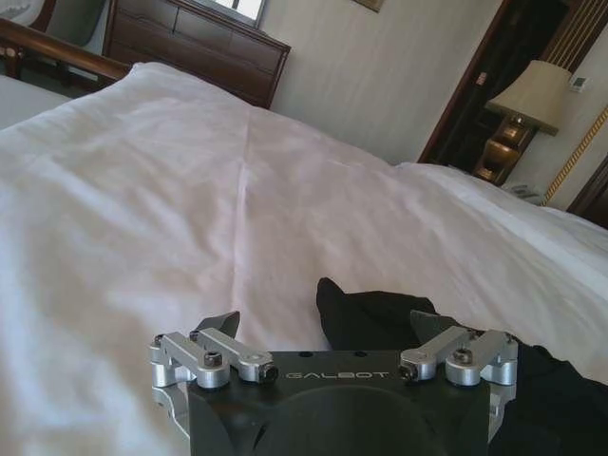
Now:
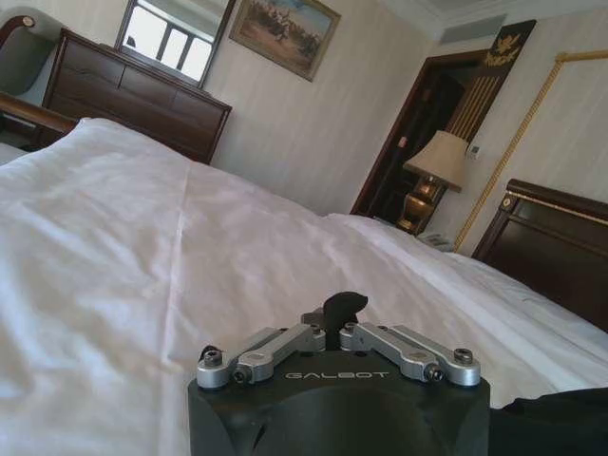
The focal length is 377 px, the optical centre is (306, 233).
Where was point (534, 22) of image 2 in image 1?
out of view
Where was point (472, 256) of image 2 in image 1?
[568, 210]
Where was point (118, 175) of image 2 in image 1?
[170, 121]
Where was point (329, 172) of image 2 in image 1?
[396, 116]
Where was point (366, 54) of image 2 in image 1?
out of view
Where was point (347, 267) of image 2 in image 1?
[439, 229]
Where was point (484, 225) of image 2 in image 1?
[586, 174]
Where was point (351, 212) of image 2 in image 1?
[419, 160]
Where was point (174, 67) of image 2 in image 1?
[229, 7]
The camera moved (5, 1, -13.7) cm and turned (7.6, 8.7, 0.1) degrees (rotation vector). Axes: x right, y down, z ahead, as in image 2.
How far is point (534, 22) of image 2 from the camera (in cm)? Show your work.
Match in image 1: out of view, so can't triangulate
Estimated depth ~ 251.5 cm
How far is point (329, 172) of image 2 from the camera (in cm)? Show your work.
Match in image 1: (396, 116)
Lens distortion: small
Without the rotation = (396, 116) rotated by (-7.6, -8.7, -0.1) degrees = (335, 171)
Shift in x = 335 - 329 = 6 px, too small to triangulate
Estimated depth ~ 369.7 cm
